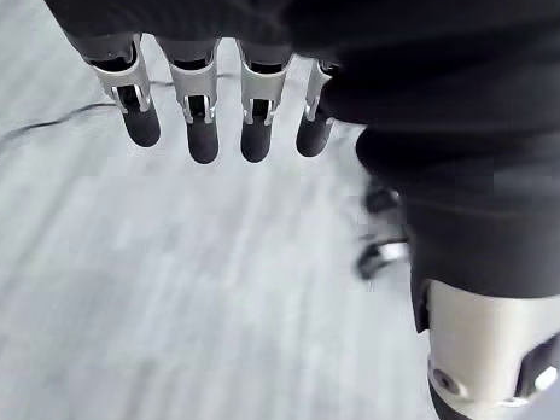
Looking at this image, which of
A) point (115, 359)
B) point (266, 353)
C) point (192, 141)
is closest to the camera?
point (192, 141)

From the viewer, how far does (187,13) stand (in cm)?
7.9

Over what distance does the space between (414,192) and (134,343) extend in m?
0.73

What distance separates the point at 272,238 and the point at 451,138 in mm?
871

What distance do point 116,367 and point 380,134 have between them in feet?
2.37

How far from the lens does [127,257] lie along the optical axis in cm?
71.8

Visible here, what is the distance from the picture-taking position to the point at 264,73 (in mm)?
136

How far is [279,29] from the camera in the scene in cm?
7.6

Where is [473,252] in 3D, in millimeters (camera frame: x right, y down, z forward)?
(41, 9, 78)

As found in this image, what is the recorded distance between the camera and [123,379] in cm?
66.4

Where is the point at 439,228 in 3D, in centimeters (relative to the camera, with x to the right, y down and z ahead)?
(3.4, 0.4, 7.8)

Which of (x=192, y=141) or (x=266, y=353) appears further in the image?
(x=266, y=353)

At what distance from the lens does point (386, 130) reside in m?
0.07

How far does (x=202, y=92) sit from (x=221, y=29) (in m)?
0.07

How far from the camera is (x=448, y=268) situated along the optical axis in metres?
0.09

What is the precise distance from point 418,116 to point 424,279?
5.0cm

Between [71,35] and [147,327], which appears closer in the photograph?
[71,35]

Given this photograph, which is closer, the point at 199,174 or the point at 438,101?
the point at 438,101

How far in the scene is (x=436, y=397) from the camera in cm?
17.5

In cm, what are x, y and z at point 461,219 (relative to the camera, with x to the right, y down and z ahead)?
(3.5, 0.2, 7.2)

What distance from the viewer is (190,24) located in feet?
0.27

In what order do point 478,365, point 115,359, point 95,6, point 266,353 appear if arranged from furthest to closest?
point 266,353 → point 115,359 → point 478,365 → point 95,6
